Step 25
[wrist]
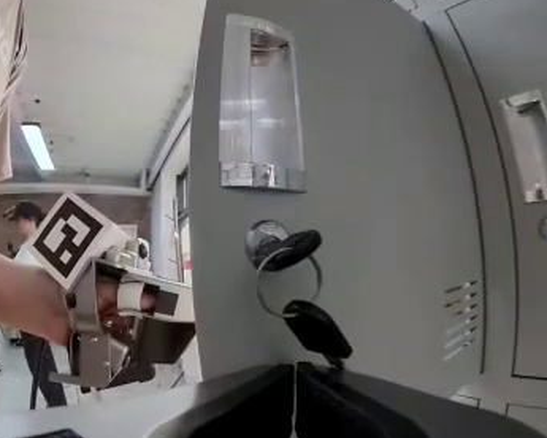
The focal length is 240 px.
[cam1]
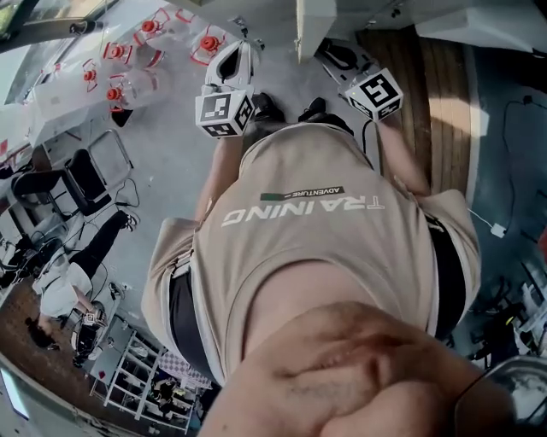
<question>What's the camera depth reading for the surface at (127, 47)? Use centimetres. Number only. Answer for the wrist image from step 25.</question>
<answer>169</answer>
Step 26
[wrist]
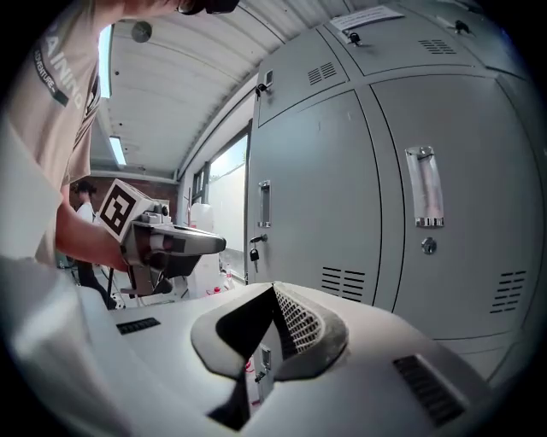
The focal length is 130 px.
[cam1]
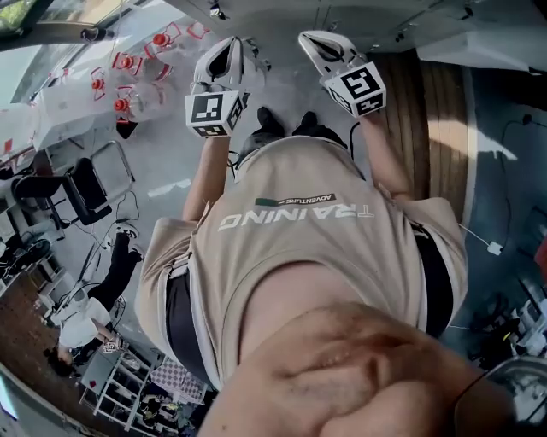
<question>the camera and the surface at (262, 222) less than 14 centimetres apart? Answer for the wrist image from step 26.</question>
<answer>No.</answer>
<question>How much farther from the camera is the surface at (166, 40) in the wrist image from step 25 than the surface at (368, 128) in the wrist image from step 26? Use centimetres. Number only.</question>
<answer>159</answer>
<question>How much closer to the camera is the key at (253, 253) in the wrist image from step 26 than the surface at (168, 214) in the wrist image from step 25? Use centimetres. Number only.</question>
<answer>353</answer>
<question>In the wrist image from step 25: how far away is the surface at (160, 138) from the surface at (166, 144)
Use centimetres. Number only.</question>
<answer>26</answer>
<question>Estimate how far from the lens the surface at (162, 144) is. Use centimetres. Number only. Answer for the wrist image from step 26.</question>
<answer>209</answer>
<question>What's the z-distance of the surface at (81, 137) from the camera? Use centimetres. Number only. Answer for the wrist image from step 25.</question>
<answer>273</answer>
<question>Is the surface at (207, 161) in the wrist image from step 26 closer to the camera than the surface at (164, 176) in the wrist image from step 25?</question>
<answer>Yes.</answer>
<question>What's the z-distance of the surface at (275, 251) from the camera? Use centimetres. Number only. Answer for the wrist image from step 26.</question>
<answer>27</answer>
